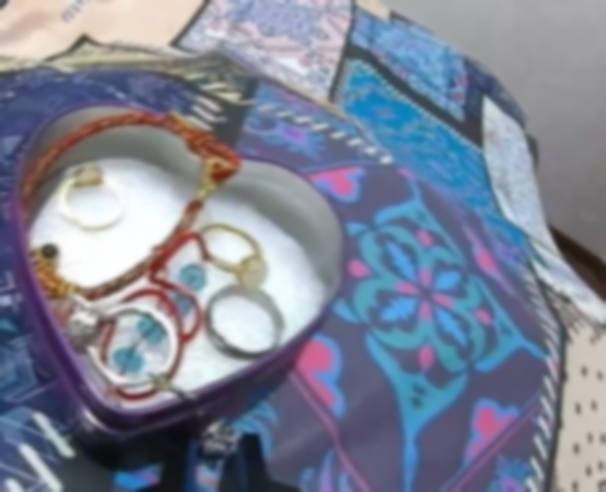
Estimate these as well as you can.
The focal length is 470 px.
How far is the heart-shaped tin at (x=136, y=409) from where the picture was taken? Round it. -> 0.09 m from the camera.
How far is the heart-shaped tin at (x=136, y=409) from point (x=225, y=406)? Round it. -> About 0.03 m.
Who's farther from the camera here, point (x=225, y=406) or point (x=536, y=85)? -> Point (x=536, y=85), I'd say.
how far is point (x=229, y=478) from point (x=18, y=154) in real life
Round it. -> I get 0.13 m.
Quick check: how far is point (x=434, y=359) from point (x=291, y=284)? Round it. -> Estimated: 0.08 m.
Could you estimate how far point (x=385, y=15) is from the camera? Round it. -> Somewhere near 0.66 m.
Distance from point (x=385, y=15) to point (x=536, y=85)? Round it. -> Just about 1.02 m.
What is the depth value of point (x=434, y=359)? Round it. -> 0.18 m, roughly.
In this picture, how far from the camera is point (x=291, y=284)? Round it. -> It's roughly 0.14 m from the lens.
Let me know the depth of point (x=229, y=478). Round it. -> The depth is 0.11 m.
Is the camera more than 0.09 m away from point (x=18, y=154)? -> yes
